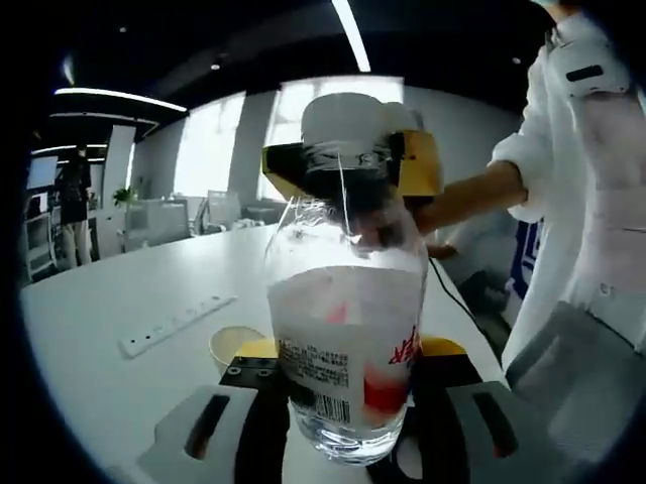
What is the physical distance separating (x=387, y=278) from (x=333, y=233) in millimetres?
23

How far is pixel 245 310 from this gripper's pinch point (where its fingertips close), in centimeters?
34.3

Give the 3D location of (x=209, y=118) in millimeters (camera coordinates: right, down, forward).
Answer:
(-2391, -2309, 2708)

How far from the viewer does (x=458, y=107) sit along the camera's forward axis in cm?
182.7

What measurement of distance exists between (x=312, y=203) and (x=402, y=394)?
0.086m

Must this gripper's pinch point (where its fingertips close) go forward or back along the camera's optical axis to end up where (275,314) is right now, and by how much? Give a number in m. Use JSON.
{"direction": "back", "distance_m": 0.046}

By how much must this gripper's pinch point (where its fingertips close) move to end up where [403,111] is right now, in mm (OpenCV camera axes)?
(56, -175, 36)

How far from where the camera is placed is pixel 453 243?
46.20 inches

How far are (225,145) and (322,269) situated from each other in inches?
143.43

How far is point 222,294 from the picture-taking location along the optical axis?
16.95 inches

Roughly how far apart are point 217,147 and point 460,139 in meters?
3.502

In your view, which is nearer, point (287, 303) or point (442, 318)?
point (287, 303)

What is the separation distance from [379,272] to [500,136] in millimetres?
2809

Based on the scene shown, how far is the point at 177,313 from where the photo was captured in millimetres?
313

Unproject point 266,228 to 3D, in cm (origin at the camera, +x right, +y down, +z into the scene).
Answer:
(-50.9, -13.4, 134.4)

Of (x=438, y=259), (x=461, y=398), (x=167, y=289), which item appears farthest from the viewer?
(x=438, y=259)

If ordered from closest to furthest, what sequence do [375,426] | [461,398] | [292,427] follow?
[461,398] → [375,426] → [292,427]

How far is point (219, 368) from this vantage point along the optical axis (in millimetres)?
164

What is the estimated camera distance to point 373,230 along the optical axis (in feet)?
0.228

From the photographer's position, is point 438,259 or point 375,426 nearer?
point 375,426

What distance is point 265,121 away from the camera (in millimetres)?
2441

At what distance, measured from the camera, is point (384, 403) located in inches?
2.70

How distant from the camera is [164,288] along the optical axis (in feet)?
1.234

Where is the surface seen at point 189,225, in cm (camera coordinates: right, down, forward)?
(-143.3, -21.6, 159.4)

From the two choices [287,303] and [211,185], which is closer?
[287,303]

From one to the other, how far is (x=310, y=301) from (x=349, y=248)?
2.2 cm

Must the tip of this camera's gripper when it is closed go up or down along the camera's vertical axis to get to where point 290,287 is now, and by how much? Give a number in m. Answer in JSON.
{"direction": "up", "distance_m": 0.037}
